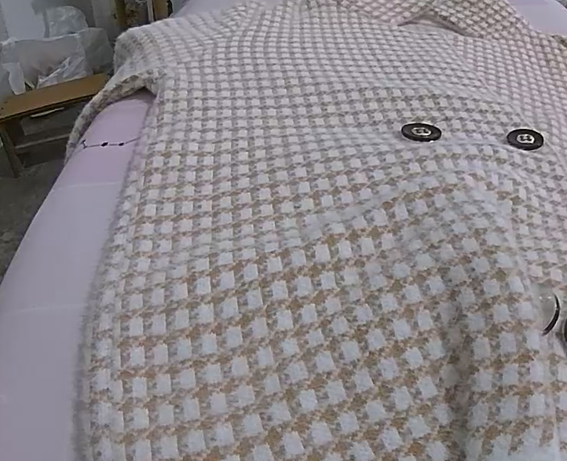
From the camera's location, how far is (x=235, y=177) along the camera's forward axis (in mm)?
284

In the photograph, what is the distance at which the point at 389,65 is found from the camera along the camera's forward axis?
0.415 m

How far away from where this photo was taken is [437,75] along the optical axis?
1.305 ft

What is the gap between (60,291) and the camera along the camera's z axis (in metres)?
0.244

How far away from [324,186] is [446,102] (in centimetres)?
15.2

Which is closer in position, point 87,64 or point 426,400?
point 426,400

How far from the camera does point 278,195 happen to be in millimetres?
271

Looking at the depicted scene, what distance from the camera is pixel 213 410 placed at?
0.577 feet

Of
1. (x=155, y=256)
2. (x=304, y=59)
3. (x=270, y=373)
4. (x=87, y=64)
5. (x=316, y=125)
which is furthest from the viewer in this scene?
(x=87, y=64)

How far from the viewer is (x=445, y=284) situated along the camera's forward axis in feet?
0.651

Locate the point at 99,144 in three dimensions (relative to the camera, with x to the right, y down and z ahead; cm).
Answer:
(-13.6, -7.0, 34.1)

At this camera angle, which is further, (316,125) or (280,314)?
(316,125)

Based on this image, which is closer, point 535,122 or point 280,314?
point 280,314

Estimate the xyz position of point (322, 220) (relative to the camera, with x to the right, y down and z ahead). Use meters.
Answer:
(0.020, -0.005, 0.246)

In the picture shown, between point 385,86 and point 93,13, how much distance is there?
166.2 cm

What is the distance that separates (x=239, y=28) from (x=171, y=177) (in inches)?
9.93

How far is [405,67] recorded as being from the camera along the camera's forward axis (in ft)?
1.346

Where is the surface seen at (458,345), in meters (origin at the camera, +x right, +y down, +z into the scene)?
(0.070, 0.044, 0.180)

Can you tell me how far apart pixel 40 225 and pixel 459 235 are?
246 mm

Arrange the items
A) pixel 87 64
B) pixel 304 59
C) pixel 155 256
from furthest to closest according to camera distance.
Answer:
pixel 87 64 > pixel 304 59 > pixel 155 256

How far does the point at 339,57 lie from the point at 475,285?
0.295m

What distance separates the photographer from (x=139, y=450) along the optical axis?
16.5 cm

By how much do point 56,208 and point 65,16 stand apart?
5.174ft
